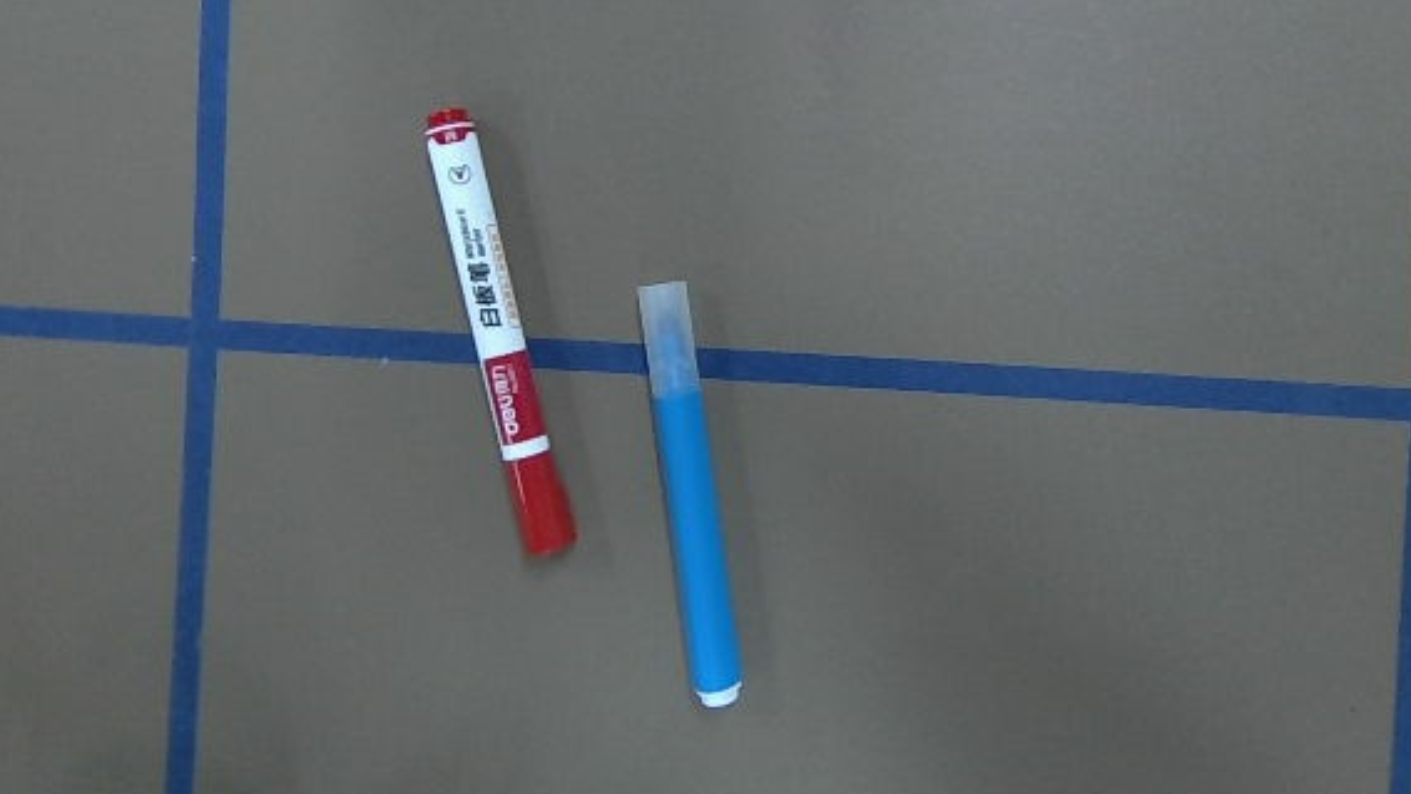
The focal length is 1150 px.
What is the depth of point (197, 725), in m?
0.383
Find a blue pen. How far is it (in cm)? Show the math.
Pixel: (665, 302)
Opposite edges: (662, 286), (720, 705)
Size in the image = sqrt((720 - 662)**2 + (705 - 286)**2) = 423 px
Actual size ~ 13.1 cm
Distance = focal length * actual size / size in the image = 1150 * 13.1 / 423 = 35.6 cm
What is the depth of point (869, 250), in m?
0.367
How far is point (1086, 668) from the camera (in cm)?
36.1
